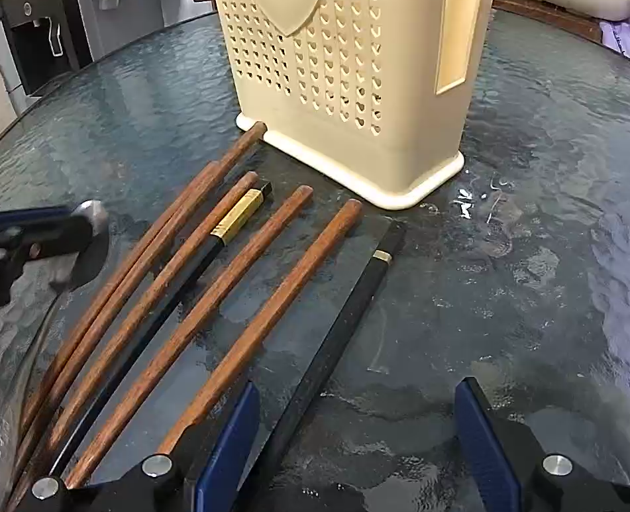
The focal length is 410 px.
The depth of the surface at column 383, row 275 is 15.5 cm.
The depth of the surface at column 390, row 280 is 15.7 cm.
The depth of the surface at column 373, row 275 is 15.1 cm.
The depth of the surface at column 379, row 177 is 17.7 cm.
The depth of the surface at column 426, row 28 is 12.0 cm.
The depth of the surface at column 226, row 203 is 18.5 cm.
